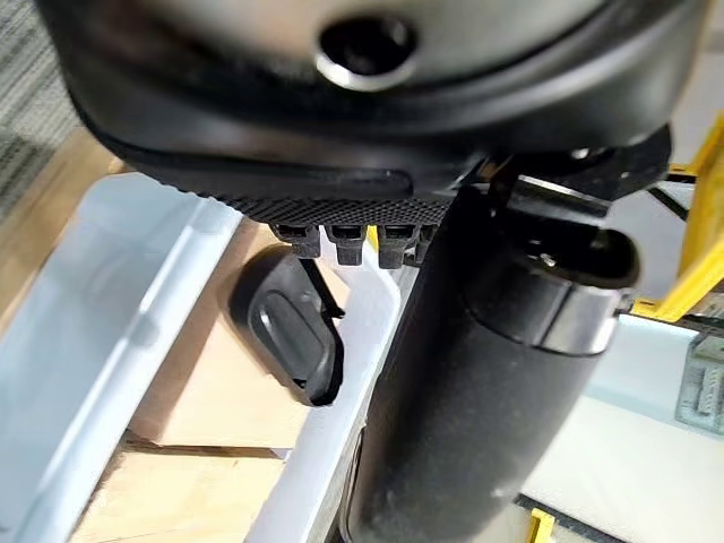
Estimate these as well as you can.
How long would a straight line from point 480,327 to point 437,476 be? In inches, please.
1.5
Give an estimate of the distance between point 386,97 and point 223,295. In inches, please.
17.3
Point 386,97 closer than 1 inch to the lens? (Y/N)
N
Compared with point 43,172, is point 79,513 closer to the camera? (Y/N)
Y
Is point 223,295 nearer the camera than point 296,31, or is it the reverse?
point 296,31
